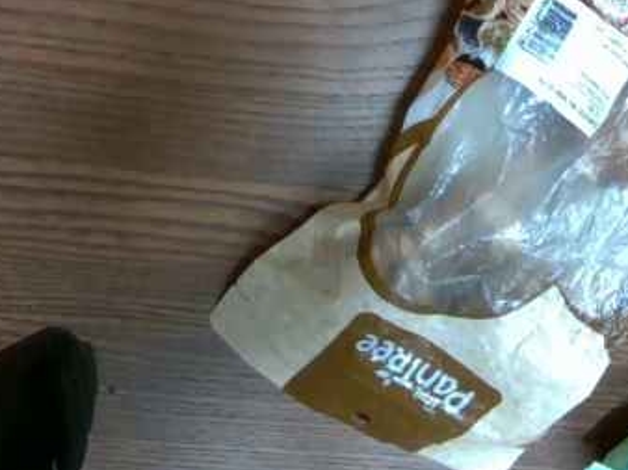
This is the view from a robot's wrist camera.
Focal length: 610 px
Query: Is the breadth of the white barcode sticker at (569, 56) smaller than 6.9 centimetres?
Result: Yes
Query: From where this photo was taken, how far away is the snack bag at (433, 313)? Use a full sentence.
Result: As far as I can tell, the snack bag at (433, 313) is 22.4 centimetres from the camera.
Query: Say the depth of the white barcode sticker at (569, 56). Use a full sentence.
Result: The estimated depth of the white barcode sticker at (569, 56) from the camera is 22.1 centimetres.
